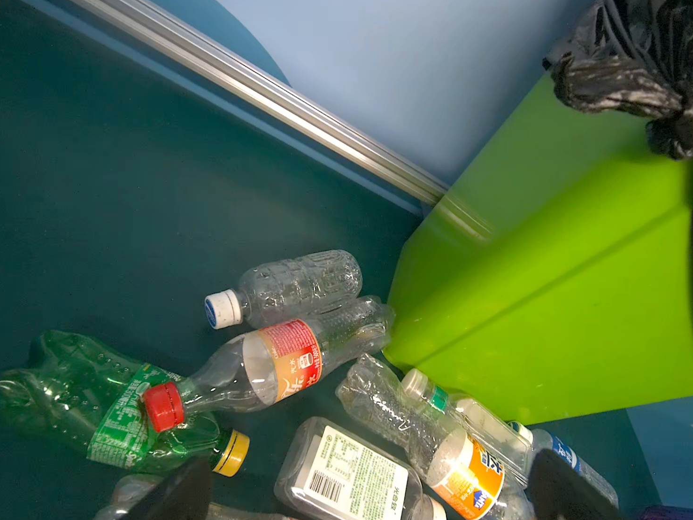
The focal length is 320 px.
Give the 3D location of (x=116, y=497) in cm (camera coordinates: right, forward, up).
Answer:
(-13.8, 19.2, -13.4)

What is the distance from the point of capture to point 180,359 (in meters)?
0.281

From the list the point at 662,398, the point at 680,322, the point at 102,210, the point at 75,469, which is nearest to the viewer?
the point at 680,322

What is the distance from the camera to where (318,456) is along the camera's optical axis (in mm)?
250

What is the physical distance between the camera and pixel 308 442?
255 mm

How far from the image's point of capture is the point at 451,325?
0.288 m

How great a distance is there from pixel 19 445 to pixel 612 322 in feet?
1.358

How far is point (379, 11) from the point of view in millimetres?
369

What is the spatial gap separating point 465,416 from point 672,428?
572 millimetres

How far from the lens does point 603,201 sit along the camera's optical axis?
0.179 meters

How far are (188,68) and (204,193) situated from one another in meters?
0.162

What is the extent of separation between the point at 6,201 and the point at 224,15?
11.08 inches

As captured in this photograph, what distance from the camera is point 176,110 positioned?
16.52 inches

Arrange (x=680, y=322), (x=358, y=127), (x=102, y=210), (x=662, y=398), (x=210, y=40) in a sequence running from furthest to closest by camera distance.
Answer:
(x=358, y=127), (x=210, y=40), (x=102, y=210), (x=662, y=398), (x=680, y=322)

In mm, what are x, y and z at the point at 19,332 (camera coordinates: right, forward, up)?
(-239, 246, -50)

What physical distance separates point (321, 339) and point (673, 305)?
0.257 m

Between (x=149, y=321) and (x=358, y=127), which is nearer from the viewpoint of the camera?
(x=149, y=321)

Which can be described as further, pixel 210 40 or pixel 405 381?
pixel 210 40

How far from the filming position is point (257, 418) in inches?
11.18

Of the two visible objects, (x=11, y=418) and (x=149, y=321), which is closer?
(x=11, y=418)

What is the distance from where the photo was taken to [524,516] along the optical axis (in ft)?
0.889

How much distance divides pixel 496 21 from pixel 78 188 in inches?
18.20

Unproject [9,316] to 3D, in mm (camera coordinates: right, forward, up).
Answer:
(-248, 248, -39)
